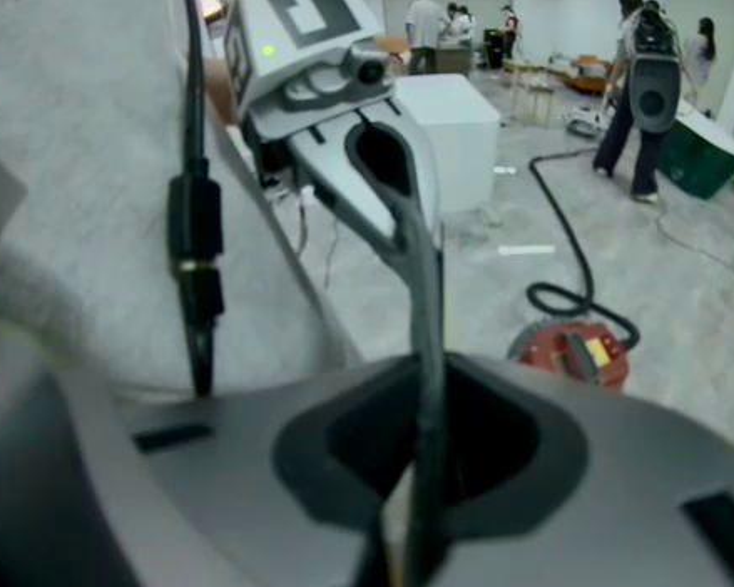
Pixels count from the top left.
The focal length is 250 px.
<question>Is pixel (602, 333) in excess of 280 millimeters from the lens?</question>
<answer>Yep</answer>
<question>Given pixel (363, 27) and pixel (534, 333), return the one closer to the camera.</question>
<answer>Pixel (363, 27)</answer>
<question>Range to pixel (604, 245)?</question>
<answer>About 979 millimeters</answer>
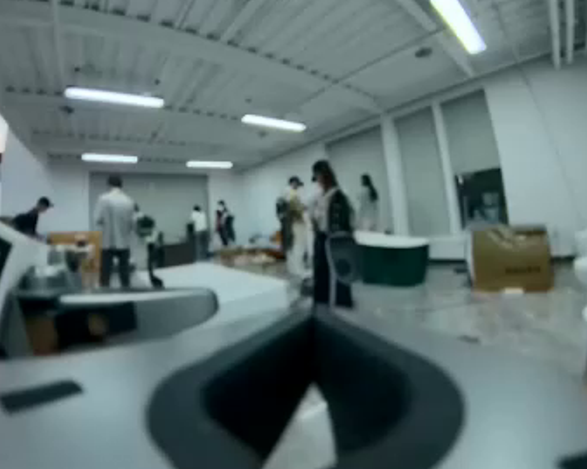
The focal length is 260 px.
<question>Is pixel (337, 153) in excess of 9000 millimeters from the lens?</question>
<answer>Nope</answer>
<question>Given pixel (181, 19) and pixel (492, 179), return the one closer to the camera.</question>
<answer>Pixel (181, 19)</answer>
<question>Range to pixel (448, 65)?</question>
<answer>About 2824 millimeters</answer>
